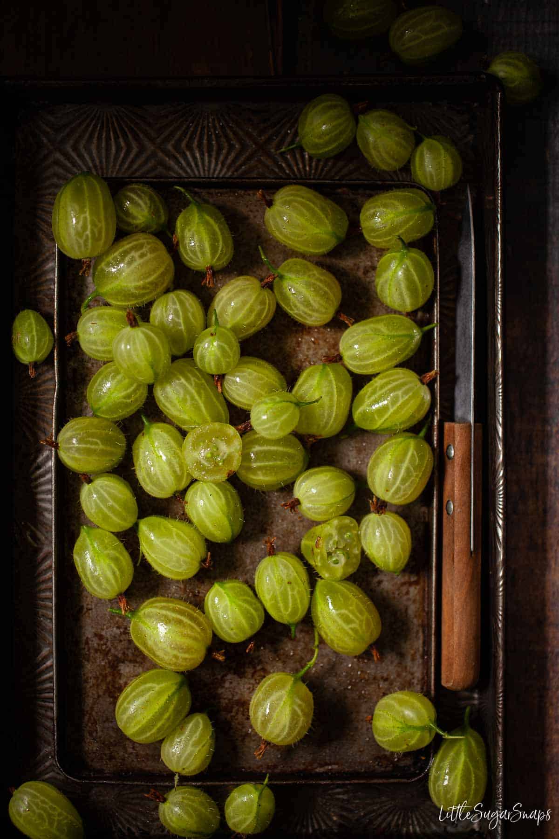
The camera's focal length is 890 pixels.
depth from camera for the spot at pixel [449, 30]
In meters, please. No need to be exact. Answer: 0.33 m
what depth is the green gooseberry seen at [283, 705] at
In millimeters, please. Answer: 316 mm
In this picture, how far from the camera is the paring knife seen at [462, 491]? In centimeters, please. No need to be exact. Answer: 32 cm
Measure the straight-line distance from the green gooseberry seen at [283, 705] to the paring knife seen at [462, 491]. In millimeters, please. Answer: 100 mm
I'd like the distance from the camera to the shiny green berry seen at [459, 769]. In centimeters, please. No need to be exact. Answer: 32 cm
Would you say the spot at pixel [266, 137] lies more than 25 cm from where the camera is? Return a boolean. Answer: true
